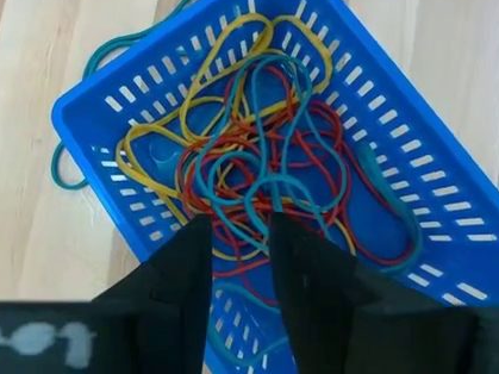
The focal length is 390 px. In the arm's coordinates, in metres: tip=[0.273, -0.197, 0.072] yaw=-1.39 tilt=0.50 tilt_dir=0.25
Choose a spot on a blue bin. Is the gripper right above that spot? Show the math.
Blue bin: at (485, 266)
Going straight down, the gripper lands at: (237, 228)
Offset right in the picture: about 0.090 m
Offset up in the picture: about -0.014 m
Picture right, in the arm's axes = (cos(yaw), sin(yaw)) = (cos(-1.39), sin(-1.39)) = (0.180, -0.984)
Picture up, in the arm's axes = (-sin(yaw), cos(yaw)) = (0.984, 0.180)
Move = offset right * picture right + offset up * picture up = 0.090 * (0.180, -0.984) + (-0.014) * (0.984, 0.180) = (0.002, -0.091) m
Target = tip + move = (0.273, -0.197) + (0.002, -0.091) = (0.275, -0.288) m
Length of the move = sqrt(0.002^2 + (-0.091)^2) = 0.091 m
Lined up (within 0.02 m)? 0.091 >= 0.02, so no
